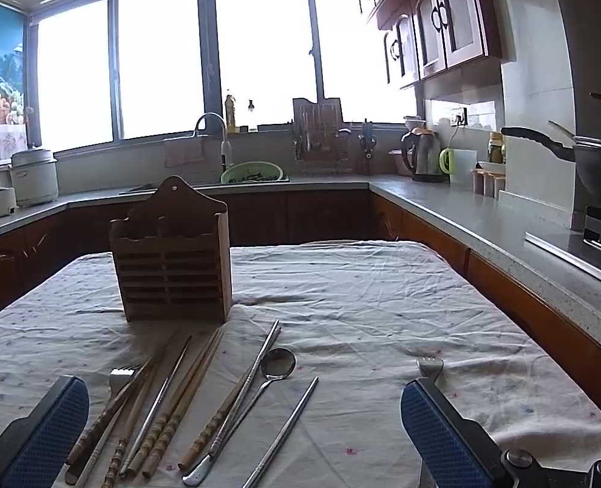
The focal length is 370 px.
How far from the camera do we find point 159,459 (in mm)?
229

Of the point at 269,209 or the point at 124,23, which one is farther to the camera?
the point at 124,23

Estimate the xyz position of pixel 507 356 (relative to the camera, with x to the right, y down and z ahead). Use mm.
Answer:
(234, 117, 356)

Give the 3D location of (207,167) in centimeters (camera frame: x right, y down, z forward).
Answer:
(-52.4, -44.2, 207.1)

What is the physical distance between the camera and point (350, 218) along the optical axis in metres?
1.62

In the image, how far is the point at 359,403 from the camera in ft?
1.00

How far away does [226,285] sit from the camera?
48.1 centimetres

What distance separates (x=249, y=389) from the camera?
12.87 inches

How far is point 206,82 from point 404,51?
1.21 m

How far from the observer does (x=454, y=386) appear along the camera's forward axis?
317 mm

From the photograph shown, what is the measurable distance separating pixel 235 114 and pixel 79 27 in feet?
4.58

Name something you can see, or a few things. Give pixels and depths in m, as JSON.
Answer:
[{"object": "sill", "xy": [155, 141], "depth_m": 2.048}, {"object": "wooden utensil holder", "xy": [174, 257], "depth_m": 0.444}, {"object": "fork", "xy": [429, 367], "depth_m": 0.335}, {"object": "spoon", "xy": [276, 365], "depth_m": 0.353}, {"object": "tablecloth", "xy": [357, 291], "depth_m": 0.555}]

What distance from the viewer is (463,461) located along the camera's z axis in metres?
0.07

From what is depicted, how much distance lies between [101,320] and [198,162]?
173.5 cm

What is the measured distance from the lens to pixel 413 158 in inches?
64.86

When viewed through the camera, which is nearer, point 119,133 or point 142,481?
point 142,481

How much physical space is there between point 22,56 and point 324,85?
2135 millimetres
